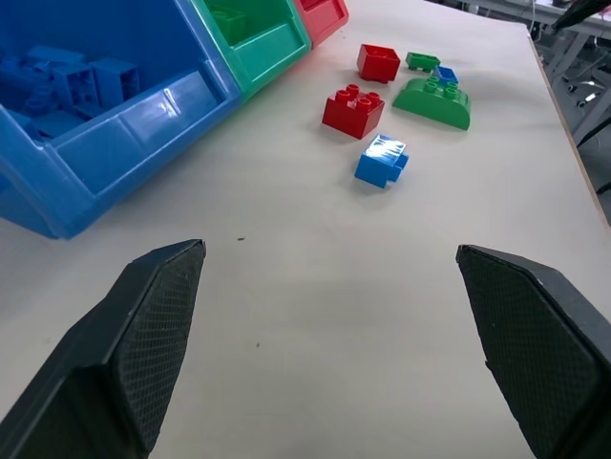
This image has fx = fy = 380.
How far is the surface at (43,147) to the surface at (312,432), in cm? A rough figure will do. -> 11
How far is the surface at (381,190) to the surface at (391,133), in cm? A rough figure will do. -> 7
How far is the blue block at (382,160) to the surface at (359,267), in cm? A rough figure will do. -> 7
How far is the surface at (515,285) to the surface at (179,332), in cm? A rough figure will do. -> 7
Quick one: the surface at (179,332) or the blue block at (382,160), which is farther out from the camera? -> blue block at (382,160)
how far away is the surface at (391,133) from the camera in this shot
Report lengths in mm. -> 266
